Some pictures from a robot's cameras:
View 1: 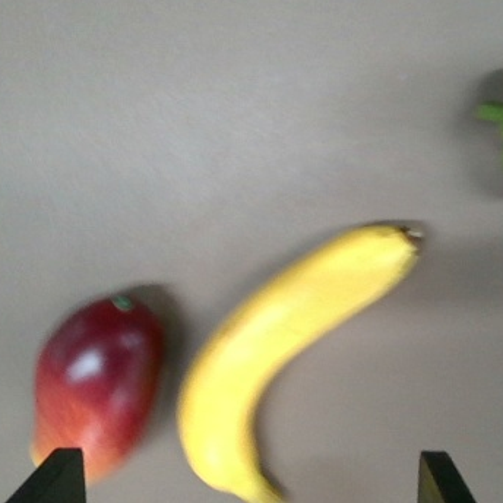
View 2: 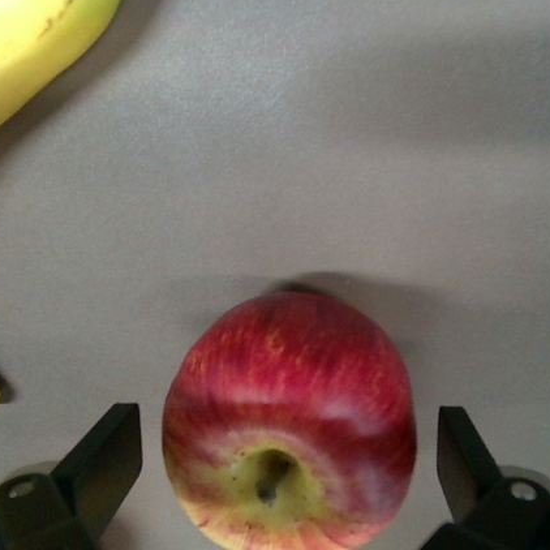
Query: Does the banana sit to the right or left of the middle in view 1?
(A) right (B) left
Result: A
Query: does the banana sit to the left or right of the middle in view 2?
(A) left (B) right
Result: A
